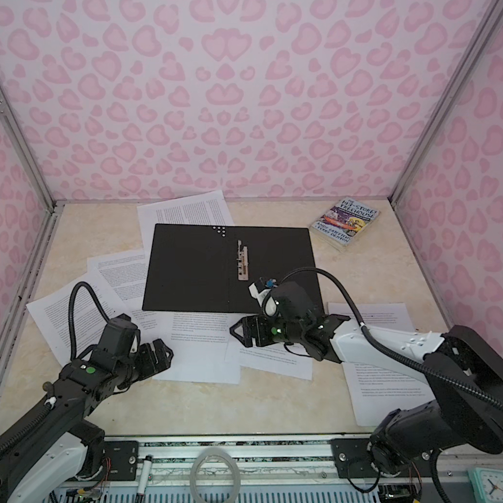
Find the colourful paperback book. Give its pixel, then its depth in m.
(345, 220), 1.147 m
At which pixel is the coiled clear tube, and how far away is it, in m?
(211, 451), 0.785 m
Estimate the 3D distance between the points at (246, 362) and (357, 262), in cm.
45.9
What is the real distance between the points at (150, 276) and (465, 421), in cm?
76.9
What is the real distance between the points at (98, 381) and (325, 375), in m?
0.543
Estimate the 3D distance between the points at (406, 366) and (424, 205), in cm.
83.8
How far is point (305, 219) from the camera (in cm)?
118.3
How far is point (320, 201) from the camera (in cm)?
123.9
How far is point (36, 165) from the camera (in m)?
1.145
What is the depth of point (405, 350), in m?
0.512
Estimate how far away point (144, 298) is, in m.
0.997
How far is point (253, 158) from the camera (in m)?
1.149
